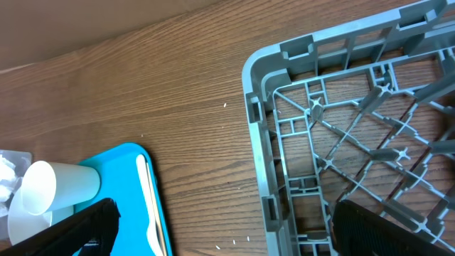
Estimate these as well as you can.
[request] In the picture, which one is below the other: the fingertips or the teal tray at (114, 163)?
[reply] The fingertips
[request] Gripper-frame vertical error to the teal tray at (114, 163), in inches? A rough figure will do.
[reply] 6 inches down
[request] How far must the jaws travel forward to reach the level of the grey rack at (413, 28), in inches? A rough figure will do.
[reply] 5 inches
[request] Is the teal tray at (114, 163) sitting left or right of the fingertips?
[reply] Left
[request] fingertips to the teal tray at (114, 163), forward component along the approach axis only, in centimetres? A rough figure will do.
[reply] 26 centimetres
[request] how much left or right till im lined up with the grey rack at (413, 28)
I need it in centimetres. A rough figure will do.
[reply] 16 centimetres to the right
